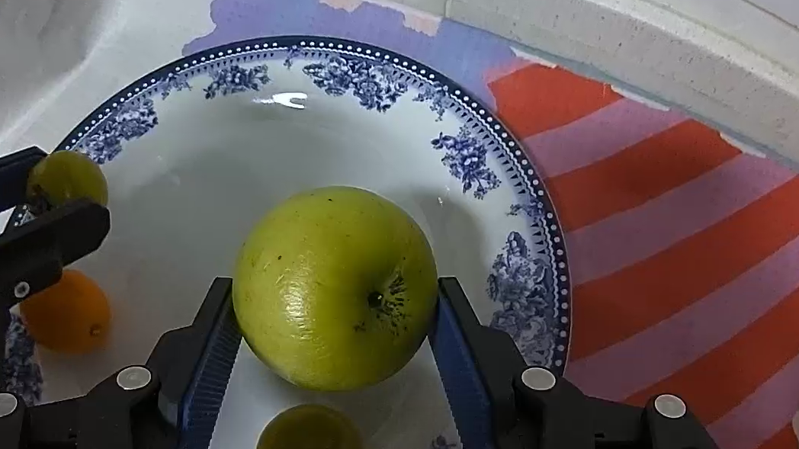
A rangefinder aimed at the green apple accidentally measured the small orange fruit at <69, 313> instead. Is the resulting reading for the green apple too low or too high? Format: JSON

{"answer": "too high"}

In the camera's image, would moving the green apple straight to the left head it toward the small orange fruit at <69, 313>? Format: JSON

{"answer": "yes"}

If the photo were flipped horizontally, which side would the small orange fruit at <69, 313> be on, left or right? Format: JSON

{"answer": "right"}

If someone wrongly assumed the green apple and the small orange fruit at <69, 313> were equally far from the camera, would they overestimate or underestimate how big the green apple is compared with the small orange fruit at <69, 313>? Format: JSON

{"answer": "overestimate"}

